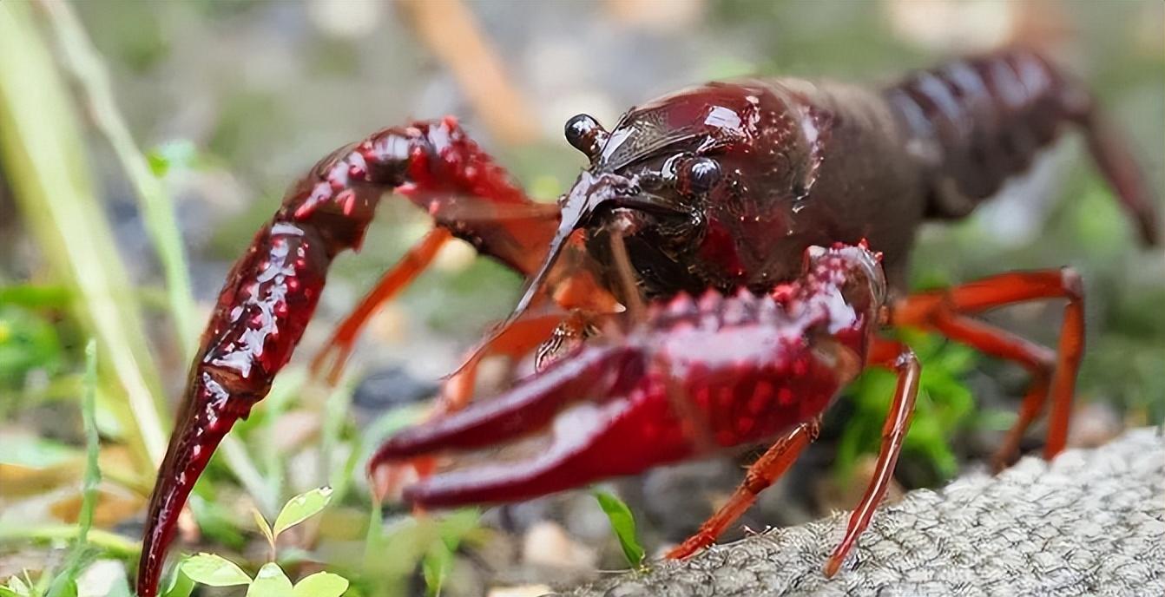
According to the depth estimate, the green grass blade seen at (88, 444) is 122 mm from the camera.
